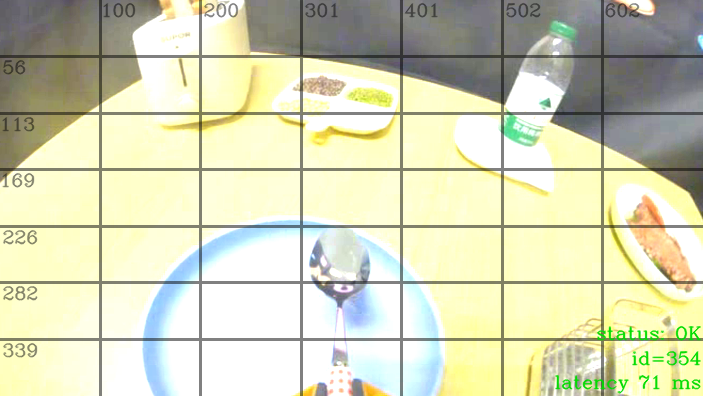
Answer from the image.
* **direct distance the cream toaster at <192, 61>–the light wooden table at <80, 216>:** 0.234 metres
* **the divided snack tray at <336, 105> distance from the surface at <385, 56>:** 0.279 metres
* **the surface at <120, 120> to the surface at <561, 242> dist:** 0.625 metres
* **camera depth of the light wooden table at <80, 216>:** 0.300 metres
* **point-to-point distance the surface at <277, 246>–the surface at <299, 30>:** 0.589 metres
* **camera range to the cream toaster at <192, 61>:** 0.346 metres
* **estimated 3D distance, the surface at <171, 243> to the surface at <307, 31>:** 0.579 metres
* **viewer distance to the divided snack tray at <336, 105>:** 0.454 metres
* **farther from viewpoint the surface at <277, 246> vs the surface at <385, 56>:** the surface at <385, 56>
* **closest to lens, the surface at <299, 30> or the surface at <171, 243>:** the surface at <171, 243>
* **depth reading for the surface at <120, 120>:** 0.443 metres
